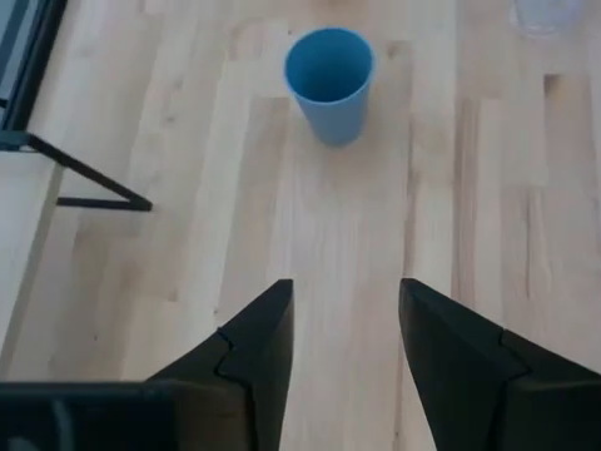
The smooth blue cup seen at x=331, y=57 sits 0.397 m from the camera.
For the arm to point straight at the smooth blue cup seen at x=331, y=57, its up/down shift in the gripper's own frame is 0.078 m up.
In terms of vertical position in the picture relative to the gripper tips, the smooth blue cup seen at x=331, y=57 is further up.
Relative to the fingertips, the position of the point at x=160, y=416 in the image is lower.
